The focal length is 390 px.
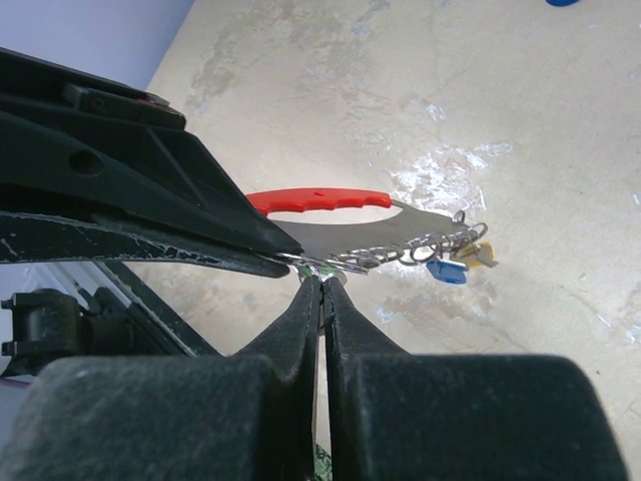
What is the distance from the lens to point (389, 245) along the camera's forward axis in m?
0.193

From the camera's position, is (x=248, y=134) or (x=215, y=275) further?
(x=248, y=134)

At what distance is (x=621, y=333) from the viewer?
29.0 centimetres

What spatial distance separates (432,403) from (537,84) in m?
0.414

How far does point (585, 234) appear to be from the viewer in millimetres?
316

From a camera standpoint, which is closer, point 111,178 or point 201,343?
point 111,178

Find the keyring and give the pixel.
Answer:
[318,267]

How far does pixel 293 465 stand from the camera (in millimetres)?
63

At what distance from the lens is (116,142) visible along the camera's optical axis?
15.1 cm

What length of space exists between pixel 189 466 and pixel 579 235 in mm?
362

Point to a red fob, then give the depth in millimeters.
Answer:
(321,200), 207 millimeters

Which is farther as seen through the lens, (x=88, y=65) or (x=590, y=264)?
(x=88, y=65)

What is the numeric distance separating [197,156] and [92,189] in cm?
5.7

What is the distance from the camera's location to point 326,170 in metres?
0.447

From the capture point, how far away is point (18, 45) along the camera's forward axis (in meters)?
0.525

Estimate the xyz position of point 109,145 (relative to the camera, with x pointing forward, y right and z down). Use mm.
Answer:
(149, -83, -38)

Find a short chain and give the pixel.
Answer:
(407, 250)

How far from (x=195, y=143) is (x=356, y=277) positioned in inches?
9.86

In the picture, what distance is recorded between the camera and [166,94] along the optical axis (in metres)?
0.624

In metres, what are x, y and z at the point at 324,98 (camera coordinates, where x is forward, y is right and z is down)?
(0.474, -0.004, -0.177)
